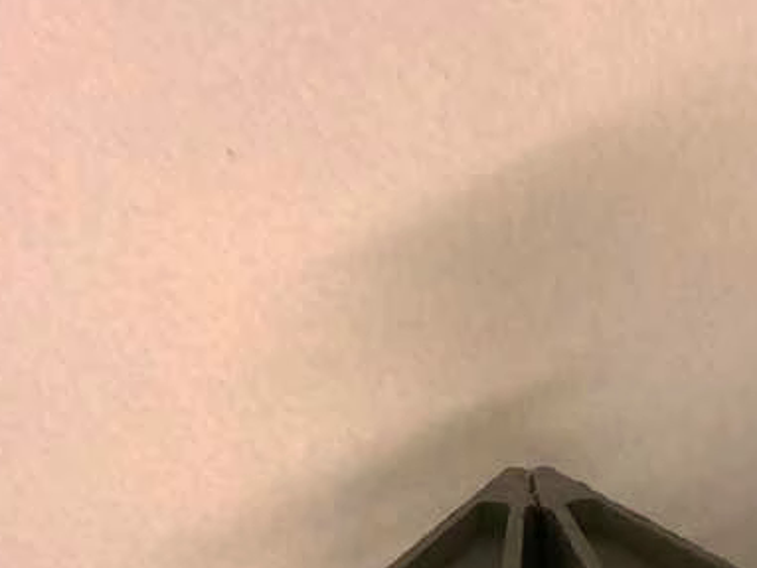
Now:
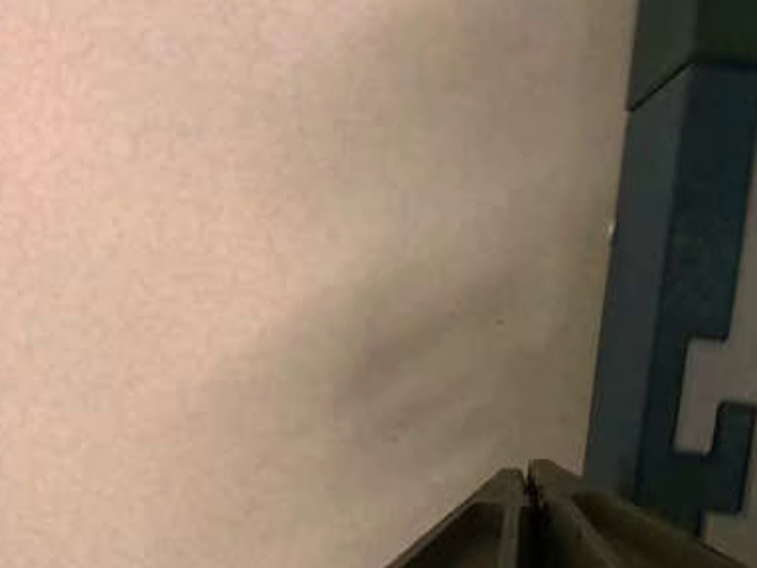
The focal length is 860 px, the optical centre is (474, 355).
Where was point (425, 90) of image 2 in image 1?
[684, 483]
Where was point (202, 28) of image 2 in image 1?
[506, 396]
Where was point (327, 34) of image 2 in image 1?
[609, 422]
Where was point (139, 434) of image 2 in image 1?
out of view
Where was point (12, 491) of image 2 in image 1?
out of view
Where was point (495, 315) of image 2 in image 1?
out of view
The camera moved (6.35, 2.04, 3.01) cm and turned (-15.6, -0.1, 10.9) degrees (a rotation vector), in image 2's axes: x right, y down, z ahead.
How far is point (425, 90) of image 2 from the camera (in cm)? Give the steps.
Match in image 1: (684, 483)
Lens distortion: small
With the camera's turn undone = (684, 483) rotated by (15.6, 0.1, -10.9) degrees = (684, 206)
Disparity in x = 684 − 425 = 259 px
Pixels from centre = 684 − 474 = 210 px
Depth = (focal length × move right − pixels from centre × move ahead) / disparity = (860 × 6.35 − 210 × 3.01) / 259 = (5461 − 632.1) / 259 = 4828.9 / 259 = 18.6 cm
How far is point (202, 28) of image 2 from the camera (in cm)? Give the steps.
Match in image 1: (506, 396)
Lens distortion: small
With the camera's turn undone = (506, 396) rotated by (15.6, 0.1, -10.9) degrees = (493, 153)
Disparity in x = 493 − 202 = 291 px
Pixels from centre = 493 − 474 = 19 px
Depth = (focal length × move right − pixels from centre × move ahead) / disparity = (860 × 6.35 − 19 × 3.01) / 291 = (5461 − 57.19) / 291 = 5403.81 / 291 = 18.6 cm
